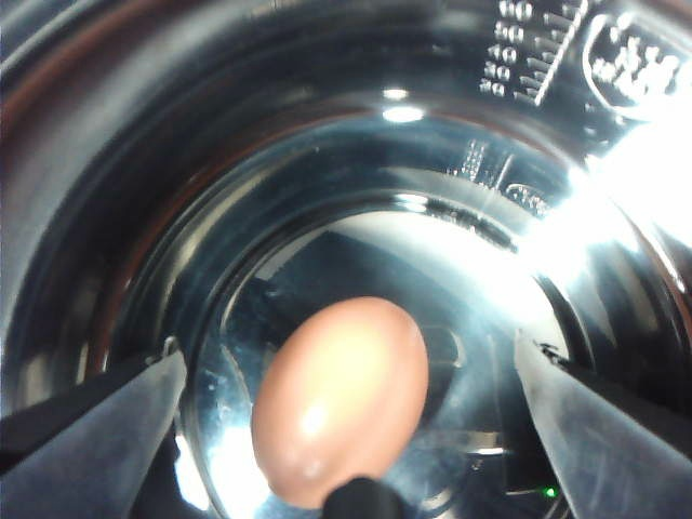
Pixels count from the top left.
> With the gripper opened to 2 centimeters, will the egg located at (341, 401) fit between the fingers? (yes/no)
no
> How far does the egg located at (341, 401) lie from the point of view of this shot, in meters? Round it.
~0.12 meters
